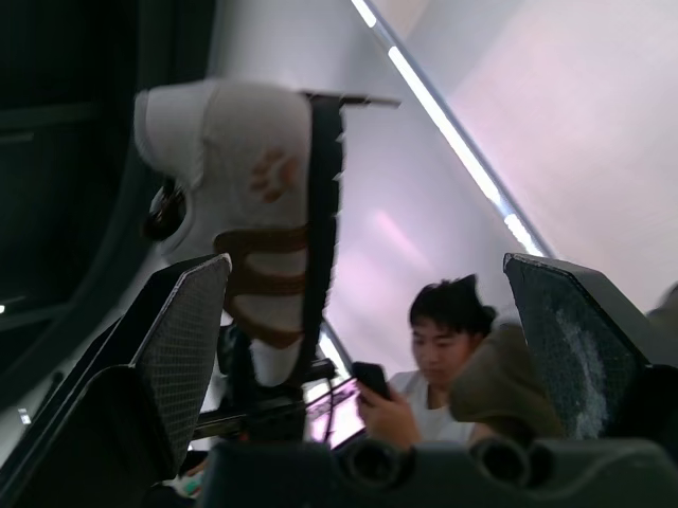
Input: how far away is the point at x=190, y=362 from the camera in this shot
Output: 8.0 cm
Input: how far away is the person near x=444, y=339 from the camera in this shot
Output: 89.7 cm
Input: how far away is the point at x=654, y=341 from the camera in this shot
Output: 6.3 cm
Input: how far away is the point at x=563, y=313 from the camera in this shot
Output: 7.9 cm
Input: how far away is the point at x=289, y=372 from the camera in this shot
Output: 24.4 cm
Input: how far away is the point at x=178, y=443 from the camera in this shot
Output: 7.3 cm
